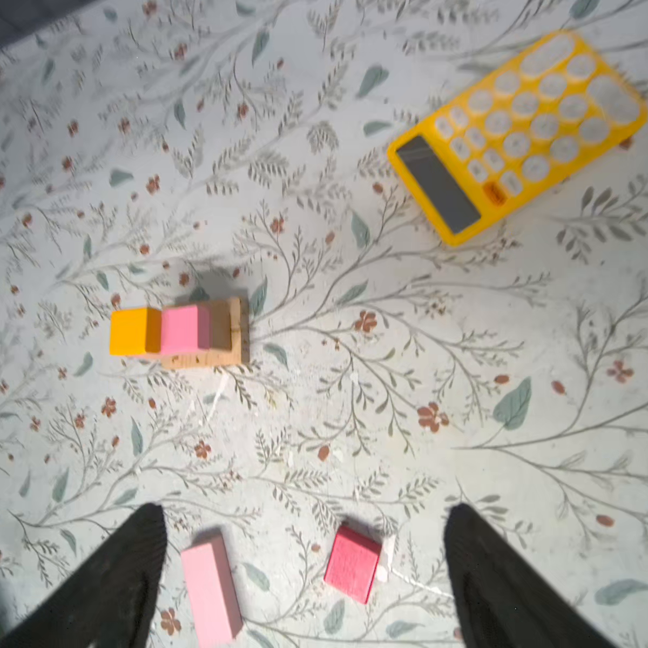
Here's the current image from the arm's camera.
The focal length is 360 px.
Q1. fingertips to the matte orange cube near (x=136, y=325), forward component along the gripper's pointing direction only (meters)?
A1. 0.152 meters

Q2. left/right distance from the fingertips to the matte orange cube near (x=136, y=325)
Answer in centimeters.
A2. left 11.0 centimeters

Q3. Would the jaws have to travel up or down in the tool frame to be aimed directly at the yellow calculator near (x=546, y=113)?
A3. up

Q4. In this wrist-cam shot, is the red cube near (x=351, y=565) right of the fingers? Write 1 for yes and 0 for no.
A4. 1

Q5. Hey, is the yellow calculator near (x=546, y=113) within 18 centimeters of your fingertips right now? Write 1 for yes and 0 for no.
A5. 0

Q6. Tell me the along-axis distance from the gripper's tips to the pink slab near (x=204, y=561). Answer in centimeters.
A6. 10.1 centimeters

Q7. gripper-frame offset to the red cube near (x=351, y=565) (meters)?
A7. right 0.031 meters / down 0.151 meters / forward 0.079 meters

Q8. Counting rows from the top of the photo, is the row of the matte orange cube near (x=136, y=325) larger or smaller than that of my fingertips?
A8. smaller

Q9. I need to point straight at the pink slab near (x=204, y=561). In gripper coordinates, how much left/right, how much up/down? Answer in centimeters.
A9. left 7.3 centimeters / down 18.2 centimeters

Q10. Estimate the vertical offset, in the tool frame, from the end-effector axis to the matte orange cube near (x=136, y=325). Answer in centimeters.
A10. down 2.6 centimeters

